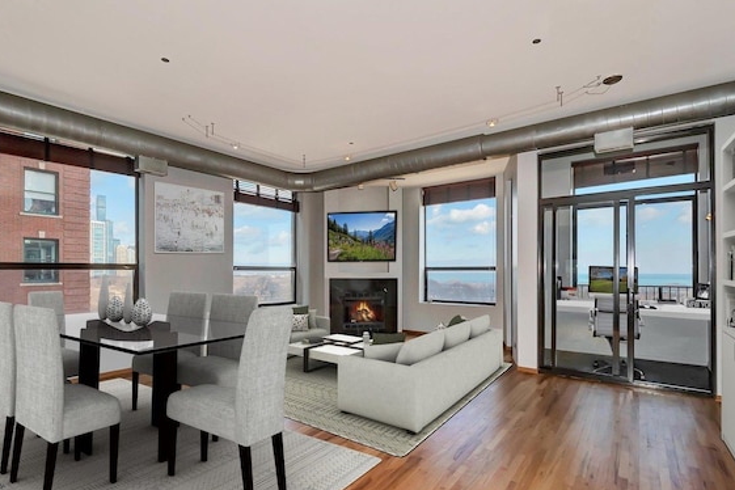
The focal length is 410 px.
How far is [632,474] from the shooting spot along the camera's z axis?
104 inches

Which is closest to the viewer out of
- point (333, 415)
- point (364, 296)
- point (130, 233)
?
point (333, 415)

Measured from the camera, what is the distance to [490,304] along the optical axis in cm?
712

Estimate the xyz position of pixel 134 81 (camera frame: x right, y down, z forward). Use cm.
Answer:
(-203, -142, 359)

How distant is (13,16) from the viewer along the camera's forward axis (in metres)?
2.66

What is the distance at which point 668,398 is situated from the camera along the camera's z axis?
13.6ft

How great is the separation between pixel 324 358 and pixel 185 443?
182 centimetres

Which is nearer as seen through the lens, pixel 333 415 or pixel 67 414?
pixel 67 414

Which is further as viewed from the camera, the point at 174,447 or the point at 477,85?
the point at 477,85

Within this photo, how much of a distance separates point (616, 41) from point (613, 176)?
2246 mm

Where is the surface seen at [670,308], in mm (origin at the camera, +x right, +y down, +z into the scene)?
(3533, 743, 4766)

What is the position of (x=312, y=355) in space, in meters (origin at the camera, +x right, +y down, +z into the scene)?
(-0.65, 1.30, 4.80)

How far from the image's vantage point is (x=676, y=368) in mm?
5087

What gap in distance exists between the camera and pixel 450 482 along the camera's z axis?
2544 millimetres

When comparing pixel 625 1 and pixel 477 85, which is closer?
pixel 625 1

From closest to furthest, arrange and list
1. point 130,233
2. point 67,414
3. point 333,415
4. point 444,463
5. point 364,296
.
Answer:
point 67,414
point 444,463
point 333,415
point 130,233
point 364,296

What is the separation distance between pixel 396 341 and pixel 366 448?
1545 millimetres

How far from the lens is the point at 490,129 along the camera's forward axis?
482cm

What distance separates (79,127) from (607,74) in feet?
16.1

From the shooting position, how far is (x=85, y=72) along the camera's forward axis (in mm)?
3410

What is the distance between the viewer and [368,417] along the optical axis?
3525 mm

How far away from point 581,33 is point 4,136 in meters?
5.53

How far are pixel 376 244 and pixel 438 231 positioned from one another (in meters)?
1.22
